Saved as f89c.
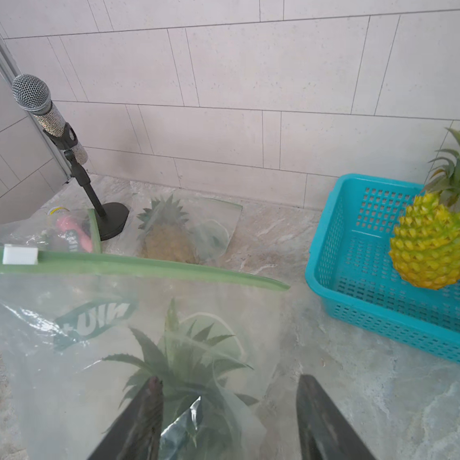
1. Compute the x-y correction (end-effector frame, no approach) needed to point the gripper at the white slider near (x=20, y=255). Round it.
0.11 metres to the left, then 0.01 metres up
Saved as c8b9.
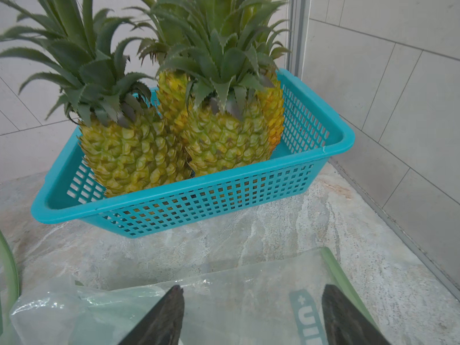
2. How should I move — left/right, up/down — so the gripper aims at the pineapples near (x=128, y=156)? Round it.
0.13 metres to the left, then 0.02 metres up
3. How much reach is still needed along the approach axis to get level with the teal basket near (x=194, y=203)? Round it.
0.14 metres
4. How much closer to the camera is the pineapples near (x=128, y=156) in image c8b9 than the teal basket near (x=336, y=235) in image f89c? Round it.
0.27 metres
